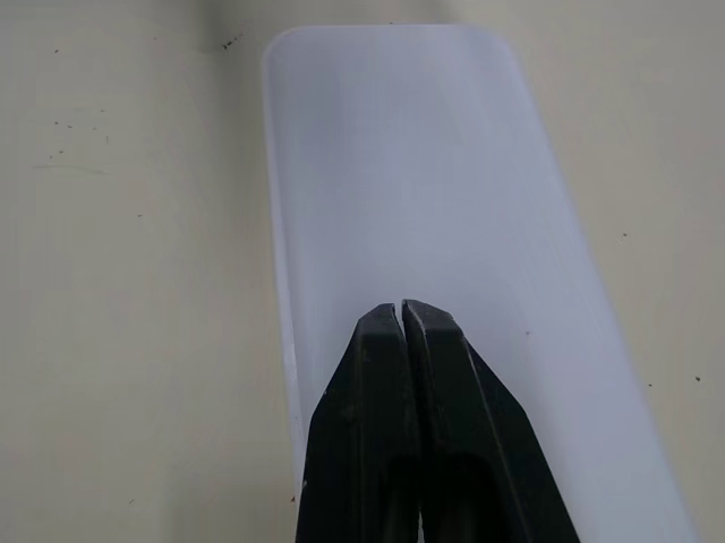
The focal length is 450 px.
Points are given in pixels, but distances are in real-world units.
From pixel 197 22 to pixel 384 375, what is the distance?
0.162 m

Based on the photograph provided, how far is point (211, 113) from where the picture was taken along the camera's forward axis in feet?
0.488

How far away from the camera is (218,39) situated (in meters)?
0.164

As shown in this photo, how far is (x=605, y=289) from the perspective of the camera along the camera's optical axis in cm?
13.3

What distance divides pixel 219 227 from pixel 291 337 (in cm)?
4.1

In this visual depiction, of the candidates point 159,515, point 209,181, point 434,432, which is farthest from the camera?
point 209,181

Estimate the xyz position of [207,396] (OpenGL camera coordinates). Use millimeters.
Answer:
(-37, -31, -110)

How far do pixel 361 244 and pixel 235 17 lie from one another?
11.3 cm

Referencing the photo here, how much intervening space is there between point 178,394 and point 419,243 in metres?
0.073

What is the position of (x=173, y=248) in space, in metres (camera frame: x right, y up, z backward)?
(-0.053, 0.007, -0.127)

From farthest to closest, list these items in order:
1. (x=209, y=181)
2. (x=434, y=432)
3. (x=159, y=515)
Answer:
(x=209, y=181)
(x=159, y=515)
(x=434, y=432)

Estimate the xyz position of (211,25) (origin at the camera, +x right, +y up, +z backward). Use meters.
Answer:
(-0.055, 0.094, -0.167)

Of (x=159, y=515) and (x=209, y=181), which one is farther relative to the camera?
(x=209, y=181)

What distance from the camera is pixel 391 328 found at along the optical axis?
8.0 cm

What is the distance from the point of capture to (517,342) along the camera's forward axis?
0.118 m

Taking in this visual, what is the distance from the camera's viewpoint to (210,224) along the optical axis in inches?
5.12

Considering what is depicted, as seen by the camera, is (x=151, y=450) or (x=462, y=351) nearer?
(x=462, y=351)

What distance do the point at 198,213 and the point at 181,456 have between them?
67 mm

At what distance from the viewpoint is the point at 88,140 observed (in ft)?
0.470

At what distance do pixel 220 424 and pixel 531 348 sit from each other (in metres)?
0.082

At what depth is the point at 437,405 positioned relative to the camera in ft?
0.207

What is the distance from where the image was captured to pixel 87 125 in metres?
0.146

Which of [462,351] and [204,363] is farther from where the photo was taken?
[204,363]
